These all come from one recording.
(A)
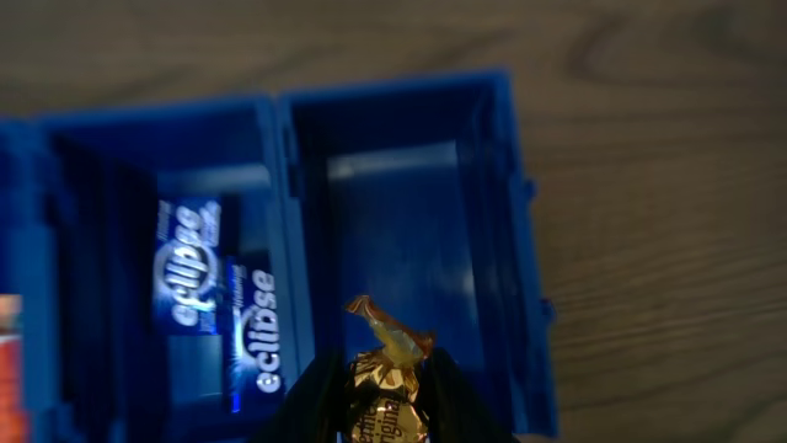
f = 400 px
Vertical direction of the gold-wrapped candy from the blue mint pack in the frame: down
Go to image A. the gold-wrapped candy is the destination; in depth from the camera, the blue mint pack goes closer
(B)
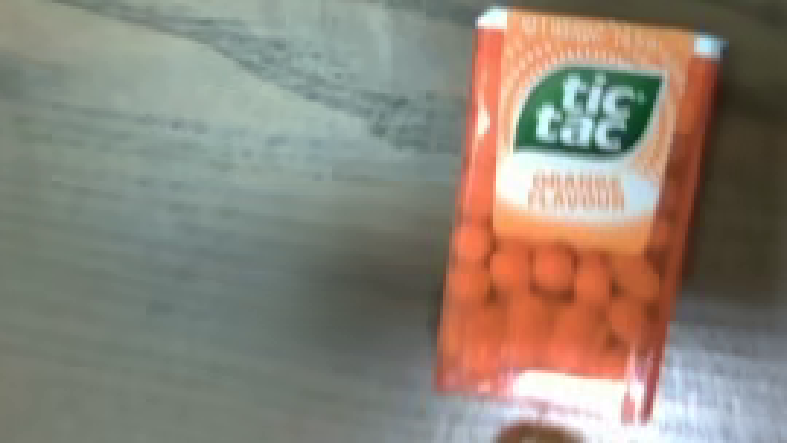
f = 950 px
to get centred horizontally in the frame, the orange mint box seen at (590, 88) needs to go left.
